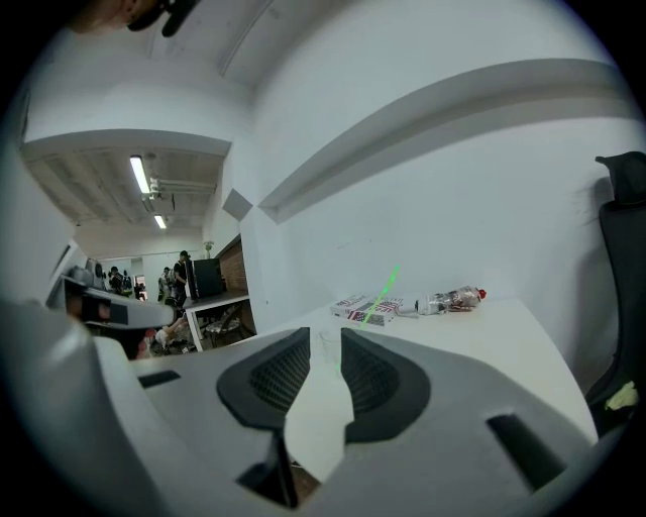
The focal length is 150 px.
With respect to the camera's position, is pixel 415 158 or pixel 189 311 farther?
pixel 189 311

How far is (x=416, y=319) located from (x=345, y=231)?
499 mm

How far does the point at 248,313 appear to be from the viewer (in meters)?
2.01

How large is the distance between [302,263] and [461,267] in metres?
0.86

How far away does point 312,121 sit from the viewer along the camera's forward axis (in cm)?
61.6

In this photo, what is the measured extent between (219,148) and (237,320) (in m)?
1.85

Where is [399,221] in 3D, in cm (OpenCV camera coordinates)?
(30.3, -13.5, 56.8)

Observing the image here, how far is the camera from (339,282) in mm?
811

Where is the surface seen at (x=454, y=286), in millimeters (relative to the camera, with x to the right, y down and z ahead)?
(469, 112, 441)

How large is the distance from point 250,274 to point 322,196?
89.1 centimetres

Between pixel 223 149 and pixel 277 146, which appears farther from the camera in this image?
pixel 223 149

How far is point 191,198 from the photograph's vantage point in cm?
323.2

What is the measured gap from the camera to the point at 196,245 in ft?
16.09

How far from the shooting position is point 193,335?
3.732ft

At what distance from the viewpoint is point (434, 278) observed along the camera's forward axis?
491mm

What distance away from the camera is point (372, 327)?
450mm

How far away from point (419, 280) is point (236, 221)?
6.112 ft

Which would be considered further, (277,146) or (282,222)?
(282,222)

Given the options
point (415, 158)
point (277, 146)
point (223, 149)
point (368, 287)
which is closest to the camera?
point (415, 158)

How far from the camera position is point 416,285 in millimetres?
541

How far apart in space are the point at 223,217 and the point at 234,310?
59.58 inches

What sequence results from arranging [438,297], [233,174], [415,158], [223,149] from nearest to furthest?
[438,297]
[415,158]
[233,174]
[223,149]

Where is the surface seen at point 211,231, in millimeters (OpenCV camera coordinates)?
(-2725, -568, 3180)
